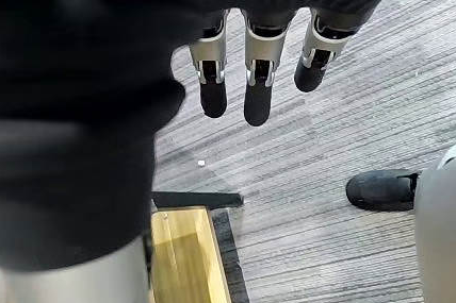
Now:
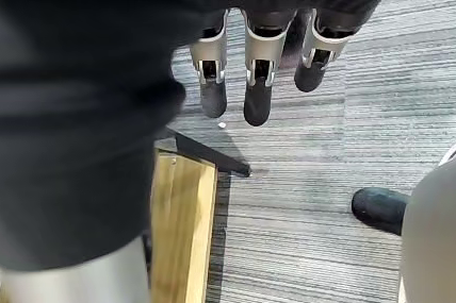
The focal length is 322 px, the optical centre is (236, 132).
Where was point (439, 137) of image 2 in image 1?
[403, 105]
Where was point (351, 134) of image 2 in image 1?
[322, 130]
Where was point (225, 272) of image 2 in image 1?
out of view
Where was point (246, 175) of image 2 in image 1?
[240, 203]
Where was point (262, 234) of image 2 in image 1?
[276, 255]
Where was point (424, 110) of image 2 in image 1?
[379, 84]
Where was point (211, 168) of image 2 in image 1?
[203, 210]
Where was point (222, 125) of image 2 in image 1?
[201, 163]
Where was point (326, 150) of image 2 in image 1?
[305, 153]
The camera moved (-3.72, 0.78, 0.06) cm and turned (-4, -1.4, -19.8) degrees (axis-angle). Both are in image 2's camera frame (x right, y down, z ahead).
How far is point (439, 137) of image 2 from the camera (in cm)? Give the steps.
Match in image 1: (403, 105)
Lens distortion: small
With the camera's turn undone = (403, 105) rotated by (4, 1.4, 19.8) degrees = (416, 143)
Disparity in x = 416 - 439 = -23 px
Pixels from centre = 416 - 236 = 180 px
Depth = (focal length · move right - pixels from centre · move ahead) / disparity = (322 · (-3.72) - 180 · 0.06) / (-23) = (-1197.84 - 10.8) / (-23) = -1208.64 / (-23) = 52.5 cm
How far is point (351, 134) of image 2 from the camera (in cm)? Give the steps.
Match in image 1: (322, 130)
Lens distortion: small
With the camera's turn undone = (322, 130) rotated by (4, 1.4, 19.8) degrees = (330, 139)
Disparity in x = 330 - 351 = -21 px
Pixels from centre = 330 - 236 = 94 px
Depth = (focal length · move right - pixels from centre · move ahead) / disparity = (322 · (-3.72) - 94 · 0.06) / (-21) = (-1197.84 - 5.64) / (-21) = -1203.48 / (-21) = 57.3 cm
